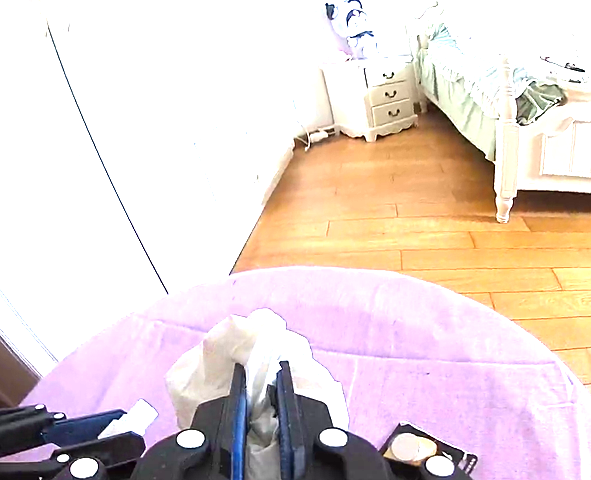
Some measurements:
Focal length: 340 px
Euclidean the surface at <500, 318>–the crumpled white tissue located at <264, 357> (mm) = 228
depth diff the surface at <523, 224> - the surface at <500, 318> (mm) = 1008
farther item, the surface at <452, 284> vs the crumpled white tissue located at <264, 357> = surface at <452, 284>
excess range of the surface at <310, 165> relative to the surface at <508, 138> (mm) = 1147
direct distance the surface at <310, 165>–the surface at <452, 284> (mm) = 1414
